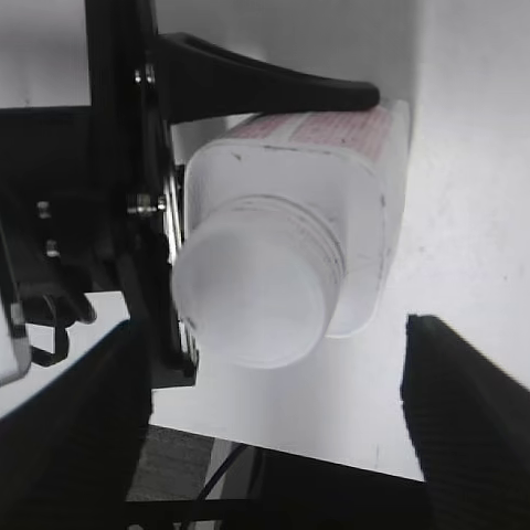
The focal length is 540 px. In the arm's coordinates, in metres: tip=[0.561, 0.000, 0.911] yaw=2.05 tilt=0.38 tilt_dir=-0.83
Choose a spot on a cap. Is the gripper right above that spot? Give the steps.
Cap: pixel (253, 292)
Going straight down, the gripper lands at: (282, 350)
Error right in the image ≈ -0.007 m
Error up in the image ≈ 0.014 m
Image right, in the arm's axes = (cos(yaw), sin(yaw)) = (cos(2.05), sin(2.05)) = (-0.461, 0.887)
Image up, in the arm's axes = (-sin(yaw), cos(yaw)) = (-0.887, -0.461)
Move = error right · image right + error up · image up = -0.007 · (-0.461, 0.887) + 0.014 · (-0.887, -0.461) = (-0.009, -0.013) m
New position = tip + move = (0.561, 0.000) + (-0.009, -0.013) = (0.552, -0.013) m
Distance to move = √((-0.009)² + (-0.013)²) = 0.016 m
Lined up (within 0.02 m)? 0.016 < 0.02, so yes
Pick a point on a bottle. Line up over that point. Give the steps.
Bottle: pixel (352, 188)
Going straight down, the gripper lands at: (282, 350)
Error right in the image ≈ 0.007 m
Error up in the image ≈ 0.029 m
Image right, in the arm's axes = (cos(yaw), sin(yaw)) = (cos(2.05), sin(2.05)) = (-0.461, 0.887)
Image up, in the arm's axes = (-sin(yaw), cos(yaw)) = (-0.887, -0.461)
Move = error right · image right + error up · image up = 0.007 · (-0.461, 0.887) + 0.029 · (-0.887, -0.461) = (-0.029, -0.007) m
New position = tip + move = (0.561, 0.000) + (-0.029, -0.007) = (0.532, -0.007) m
Distance to move = √((-0.029)² + (-0.007)²) = 0.030 m
Lined up to begin with (within 0.02 m)? 0.030 ≥ 0.02, so no
